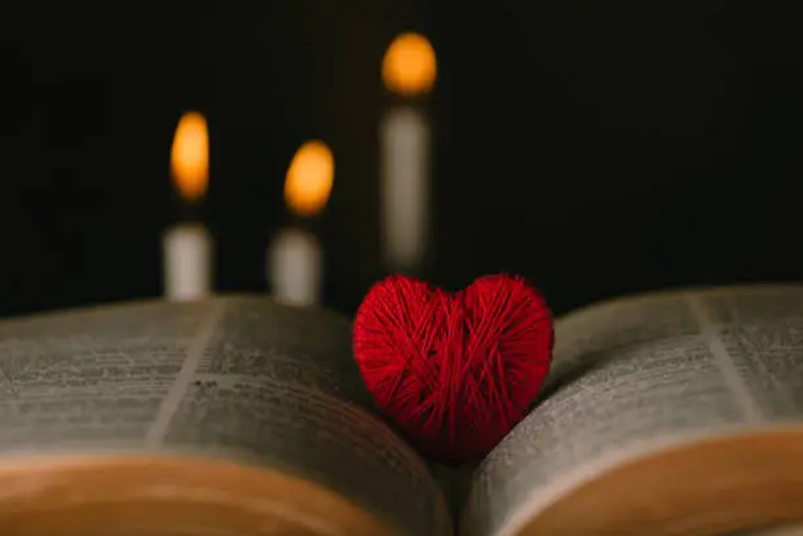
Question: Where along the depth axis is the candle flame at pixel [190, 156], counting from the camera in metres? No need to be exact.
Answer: About 0.74 metres

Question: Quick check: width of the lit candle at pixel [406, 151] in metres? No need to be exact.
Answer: About 0.02 metres

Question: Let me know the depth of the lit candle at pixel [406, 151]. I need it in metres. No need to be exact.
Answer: About 0.78 metres

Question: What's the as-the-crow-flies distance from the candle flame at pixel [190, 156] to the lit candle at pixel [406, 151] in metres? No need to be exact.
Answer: About 0.10 metres

